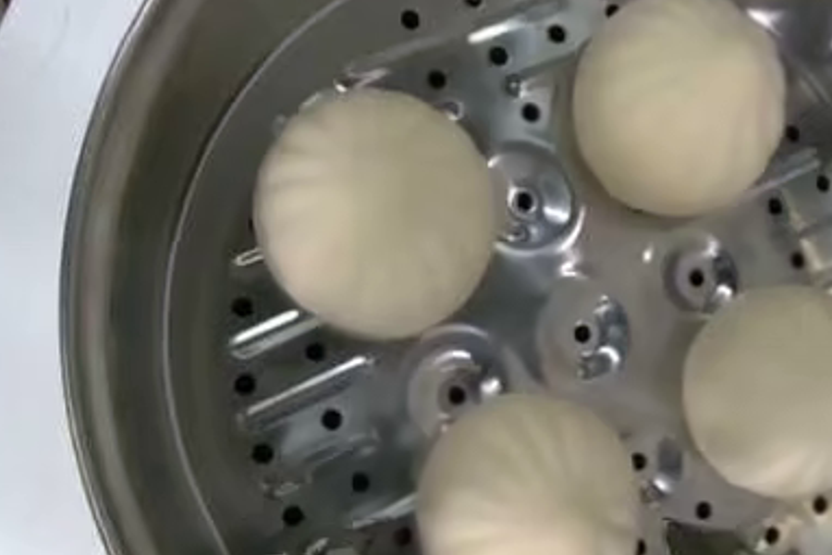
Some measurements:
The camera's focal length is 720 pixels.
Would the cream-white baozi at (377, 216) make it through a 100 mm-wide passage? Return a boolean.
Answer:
True
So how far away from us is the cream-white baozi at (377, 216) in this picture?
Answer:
The distance between the lens and the cream-white baozi at (377, 216) is 19.8 cm.
